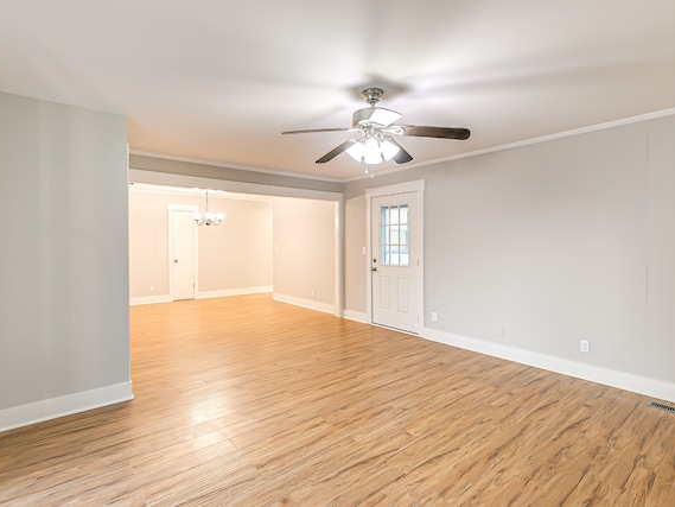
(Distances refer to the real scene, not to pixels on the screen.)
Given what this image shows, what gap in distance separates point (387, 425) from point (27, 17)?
327 cm

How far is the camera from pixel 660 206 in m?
3.17

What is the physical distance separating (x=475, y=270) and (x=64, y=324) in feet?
14.1

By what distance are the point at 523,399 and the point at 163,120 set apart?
161 inches

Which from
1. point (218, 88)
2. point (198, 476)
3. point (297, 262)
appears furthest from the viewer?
point (297, 262)

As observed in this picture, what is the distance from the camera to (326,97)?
8.95 ft

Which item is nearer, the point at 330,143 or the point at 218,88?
the point at 218,88

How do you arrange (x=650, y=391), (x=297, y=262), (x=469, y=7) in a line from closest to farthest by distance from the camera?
(x=469, y=7) < (x=650, y=391) < (x=297, y=262)

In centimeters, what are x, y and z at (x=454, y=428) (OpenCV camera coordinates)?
(87, 130, 265)

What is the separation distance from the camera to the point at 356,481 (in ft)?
6.71

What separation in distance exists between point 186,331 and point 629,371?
5453 millimetres

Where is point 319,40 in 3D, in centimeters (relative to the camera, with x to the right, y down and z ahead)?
(-10, -118, 196)

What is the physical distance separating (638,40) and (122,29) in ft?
9.22

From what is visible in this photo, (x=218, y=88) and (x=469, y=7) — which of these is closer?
(x=469, y=7)

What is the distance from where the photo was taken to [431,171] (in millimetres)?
4944

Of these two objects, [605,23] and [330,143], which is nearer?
[605,23]

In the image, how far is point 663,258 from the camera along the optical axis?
3.15 m

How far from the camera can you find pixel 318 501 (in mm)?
1879

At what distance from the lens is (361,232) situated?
6.09 metres

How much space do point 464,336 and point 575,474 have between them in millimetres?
2513

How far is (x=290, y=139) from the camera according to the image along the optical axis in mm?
3781

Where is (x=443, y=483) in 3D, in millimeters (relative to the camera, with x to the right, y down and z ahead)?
(604, 1322, 2038)

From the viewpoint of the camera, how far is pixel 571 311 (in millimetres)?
3683
